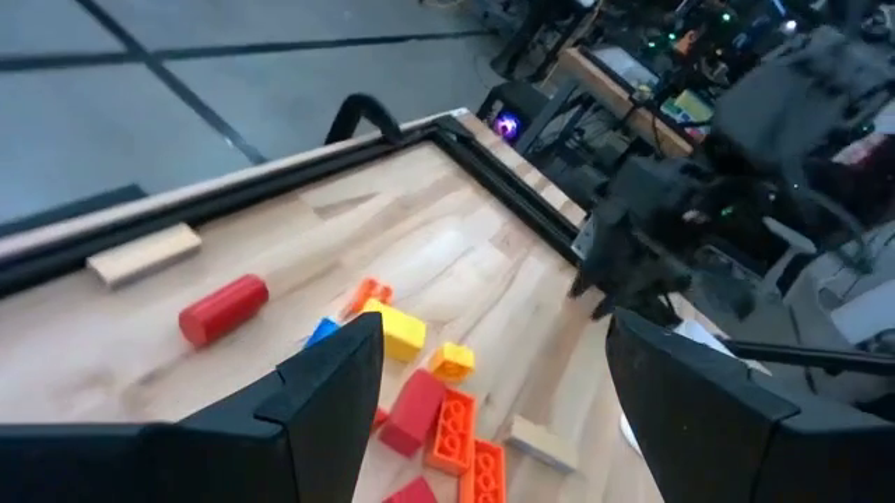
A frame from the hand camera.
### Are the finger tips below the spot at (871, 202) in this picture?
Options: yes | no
yes

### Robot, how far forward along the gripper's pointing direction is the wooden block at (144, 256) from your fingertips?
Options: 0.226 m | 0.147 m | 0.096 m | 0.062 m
0.226 m

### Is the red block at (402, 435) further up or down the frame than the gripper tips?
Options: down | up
down

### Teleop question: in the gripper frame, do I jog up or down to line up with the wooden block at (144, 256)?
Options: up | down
down

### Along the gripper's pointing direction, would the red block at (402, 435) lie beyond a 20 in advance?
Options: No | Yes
No

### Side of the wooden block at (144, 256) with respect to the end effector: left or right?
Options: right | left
left

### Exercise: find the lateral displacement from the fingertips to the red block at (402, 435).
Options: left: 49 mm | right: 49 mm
left: 49 mm

